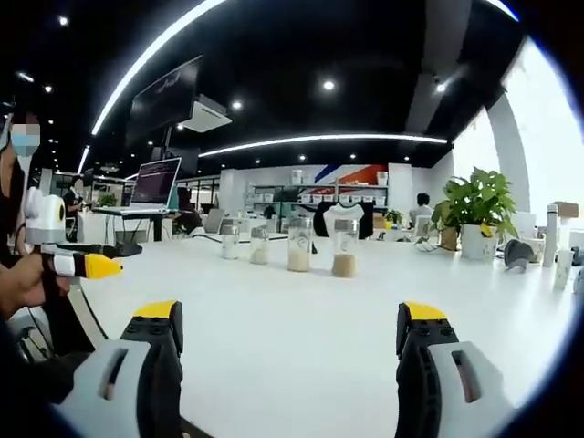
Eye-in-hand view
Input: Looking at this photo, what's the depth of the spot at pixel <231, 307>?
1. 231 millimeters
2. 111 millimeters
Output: 1
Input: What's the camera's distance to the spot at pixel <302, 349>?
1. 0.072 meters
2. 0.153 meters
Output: 2
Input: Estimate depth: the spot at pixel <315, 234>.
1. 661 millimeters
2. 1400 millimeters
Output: 2
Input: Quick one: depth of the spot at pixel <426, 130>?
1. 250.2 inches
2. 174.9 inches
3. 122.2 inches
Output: 3
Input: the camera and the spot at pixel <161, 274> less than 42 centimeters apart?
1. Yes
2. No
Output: 1
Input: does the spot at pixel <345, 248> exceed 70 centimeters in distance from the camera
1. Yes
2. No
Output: 2
